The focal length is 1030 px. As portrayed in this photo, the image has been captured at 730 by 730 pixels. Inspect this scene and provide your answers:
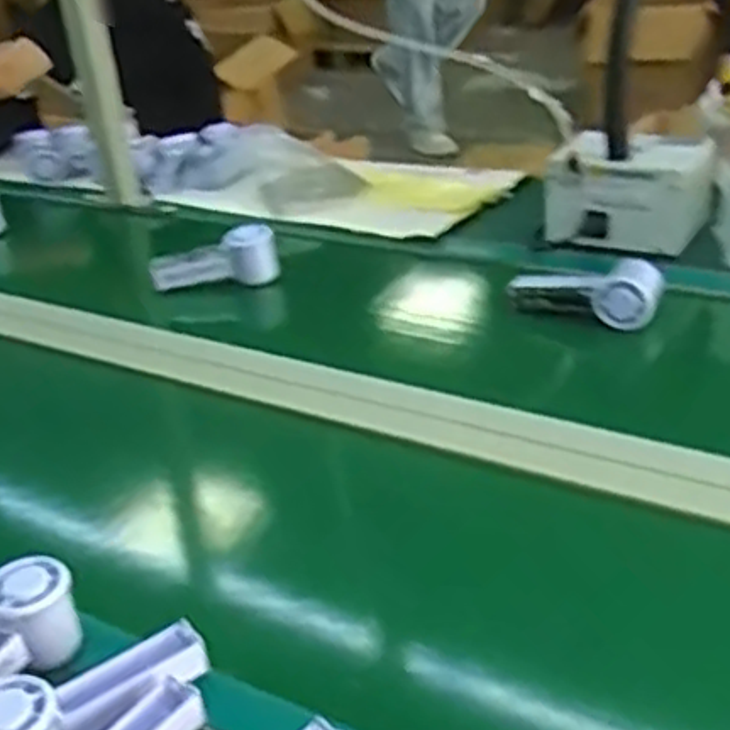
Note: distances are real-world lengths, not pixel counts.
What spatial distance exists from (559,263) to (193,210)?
24.62 inches

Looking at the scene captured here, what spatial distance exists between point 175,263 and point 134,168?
1.444 ft

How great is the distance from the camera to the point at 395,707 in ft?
4.804

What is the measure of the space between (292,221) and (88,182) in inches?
22.10

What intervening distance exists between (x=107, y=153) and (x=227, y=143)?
19.8cm

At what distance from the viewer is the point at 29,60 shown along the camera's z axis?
70.35 inches

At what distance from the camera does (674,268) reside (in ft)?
3.935

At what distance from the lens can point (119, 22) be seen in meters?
1.987

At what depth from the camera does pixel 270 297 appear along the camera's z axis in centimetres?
141.7

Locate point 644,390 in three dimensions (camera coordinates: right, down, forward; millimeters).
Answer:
(380, 35, 1423)

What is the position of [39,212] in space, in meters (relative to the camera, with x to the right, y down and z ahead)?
(-0.576, -0.270, 1.806)

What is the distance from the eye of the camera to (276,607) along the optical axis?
1522 mm

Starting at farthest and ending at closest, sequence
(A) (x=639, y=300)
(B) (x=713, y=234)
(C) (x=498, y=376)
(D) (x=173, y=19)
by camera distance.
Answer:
(D) (x=173, y=19)
(C) (x=498, y=376)
(B) (x=713, y=234)
(A) (x=639, y=300)

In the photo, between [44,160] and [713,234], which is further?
[44,160]

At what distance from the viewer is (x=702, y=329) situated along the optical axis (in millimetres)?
1413

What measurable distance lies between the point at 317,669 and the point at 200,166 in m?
0.811

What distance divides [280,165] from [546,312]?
69.4 centimetres

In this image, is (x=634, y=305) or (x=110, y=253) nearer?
(x=634, y=305)

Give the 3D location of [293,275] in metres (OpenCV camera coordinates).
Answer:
(-0.098, -0.124, 1.419)

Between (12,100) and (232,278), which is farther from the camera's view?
(12,100)

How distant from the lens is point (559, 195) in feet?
4.157

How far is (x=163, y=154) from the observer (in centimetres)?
173.0

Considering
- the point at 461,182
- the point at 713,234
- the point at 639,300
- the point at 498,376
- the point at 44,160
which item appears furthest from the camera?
the point at 44,160
